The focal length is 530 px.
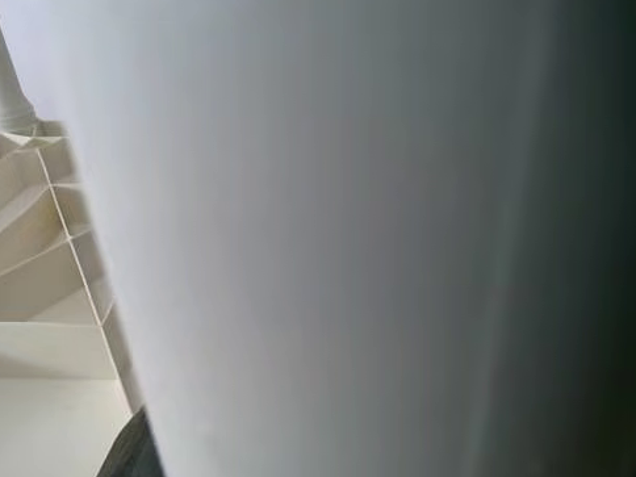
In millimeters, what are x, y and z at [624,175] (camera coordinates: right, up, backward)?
(31, 6, -55)

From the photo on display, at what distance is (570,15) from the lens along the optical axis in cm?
5.0

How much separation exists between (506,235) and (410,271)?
0.033 feet

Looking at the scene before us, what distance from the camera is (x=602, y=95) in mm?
52

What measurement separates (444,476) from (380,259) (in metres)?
0.028

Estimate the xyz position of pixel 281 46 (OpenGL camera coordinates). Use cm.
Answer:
(-0.3, 1.8, -5.1)

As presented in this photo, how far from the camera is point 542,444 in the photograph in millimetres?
62

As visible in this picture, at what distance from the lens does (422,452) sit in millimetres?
61

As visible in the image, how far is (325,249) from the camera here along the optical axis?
2.14 inches

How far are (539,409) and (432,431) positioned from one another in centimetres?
1.2

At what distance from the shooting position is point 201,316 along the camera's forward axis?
61 millimetres

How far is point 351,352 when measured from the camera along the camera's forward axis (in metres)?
0.057

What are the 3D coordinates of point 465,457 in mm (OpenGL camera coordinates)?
(17, -25, -61)

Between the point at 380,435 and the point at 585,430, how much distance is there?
0.025 m

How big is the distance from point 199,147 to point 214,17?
0.013 m

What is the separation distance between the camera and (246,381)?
60mm

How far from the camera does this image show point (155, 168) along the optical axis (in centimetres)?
5.9
